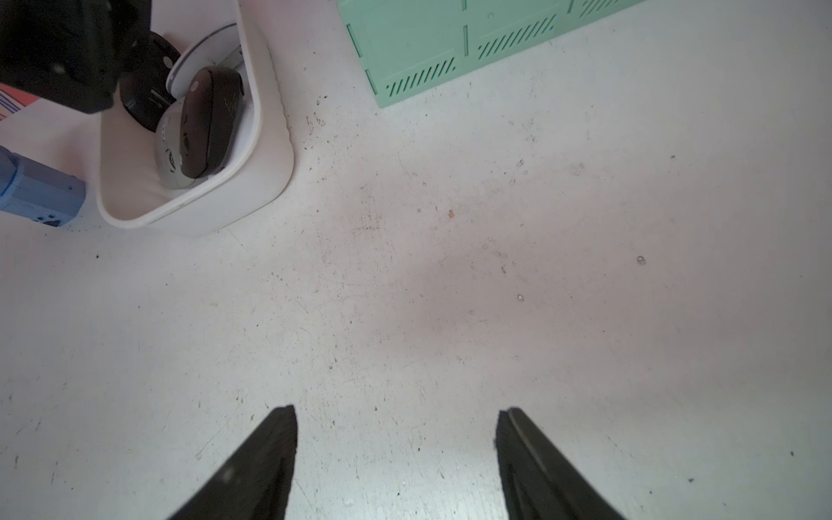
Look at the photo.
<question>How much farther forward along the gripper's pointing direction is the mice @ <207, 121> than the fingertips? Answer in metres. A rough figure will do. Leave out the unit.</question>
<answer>0.20</answer>
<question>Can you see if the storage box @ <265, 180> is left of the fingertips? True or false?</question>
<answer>True</answer>
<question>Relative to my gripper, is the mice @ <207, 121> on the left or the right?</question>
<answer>left</answer>
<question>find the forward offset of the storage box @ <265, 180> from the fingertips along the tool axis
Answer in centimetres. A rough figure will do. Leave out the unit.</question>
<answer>19</answer>
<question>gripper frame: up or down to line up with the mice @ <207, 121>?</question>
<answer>up</answer>
